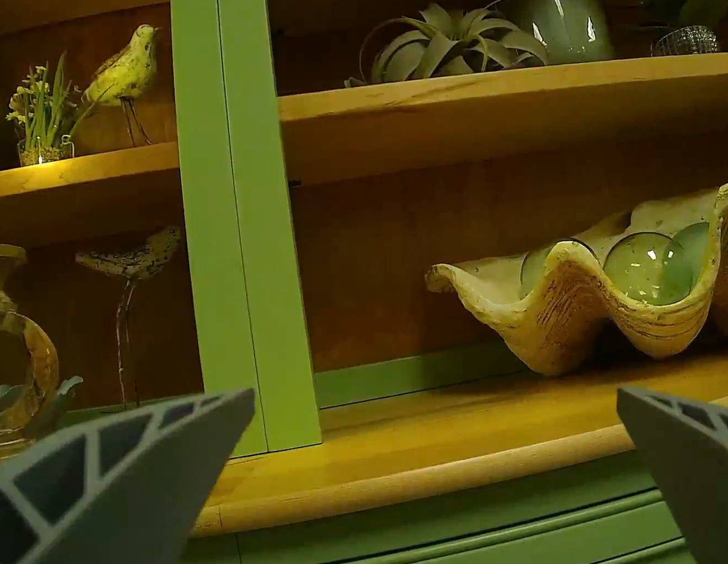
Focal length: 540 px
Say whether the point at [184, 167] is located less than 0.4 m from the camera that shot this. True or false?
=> False.
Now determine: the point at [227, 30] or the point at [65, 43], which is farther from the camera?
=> The point at [65, 43].
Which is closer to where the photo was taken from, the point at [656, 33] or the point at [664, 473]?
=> The point at [664, 473].
